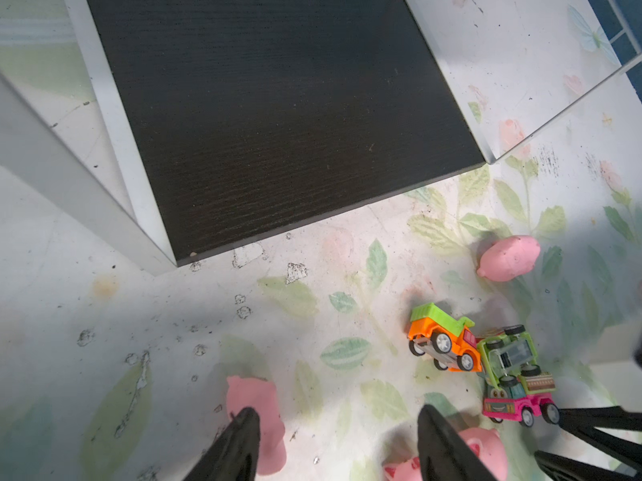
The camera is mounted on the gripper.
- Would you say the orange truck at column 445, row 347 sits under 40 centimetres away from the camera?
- Yes
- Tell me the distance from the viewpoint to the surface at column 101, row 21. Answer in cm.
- 18.9 centimetres
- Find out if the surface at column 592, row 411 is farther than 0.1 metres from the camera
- Yes
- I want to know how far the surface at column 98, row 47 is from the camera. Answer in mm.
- 184 millimetres
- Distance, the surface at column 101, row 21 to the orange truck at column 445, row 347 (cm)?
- 29.4 centimetres
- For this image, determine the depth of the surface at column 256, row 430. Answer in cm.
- 8.4 centimetres
